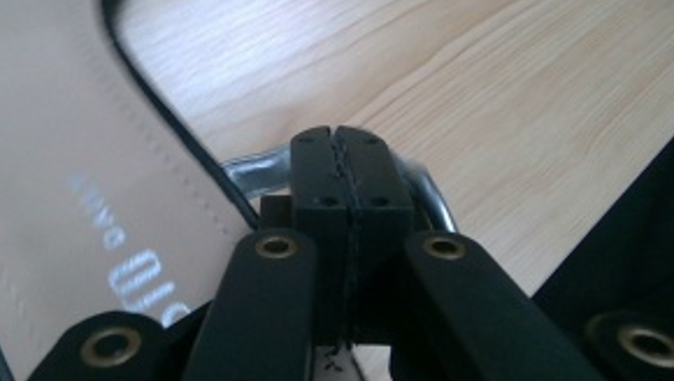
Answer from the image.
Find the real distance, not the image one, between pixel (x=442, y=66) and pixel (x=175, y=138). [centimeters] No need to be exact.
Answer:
11 centimeters
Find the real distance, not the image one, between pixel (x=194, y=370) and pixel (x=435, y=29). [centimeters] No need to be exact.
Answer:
17 centimeters
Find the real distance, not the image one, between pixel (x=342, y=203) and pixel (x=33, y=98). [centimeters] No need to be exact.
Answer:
8 centimeters
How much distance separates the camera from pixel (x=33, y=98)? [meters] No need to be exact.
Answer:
0.11 meters
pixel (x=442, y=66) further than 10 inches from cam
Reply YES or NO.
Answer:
NO
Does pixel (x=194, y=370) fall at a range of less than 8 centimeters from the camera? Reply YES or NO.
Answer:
YES
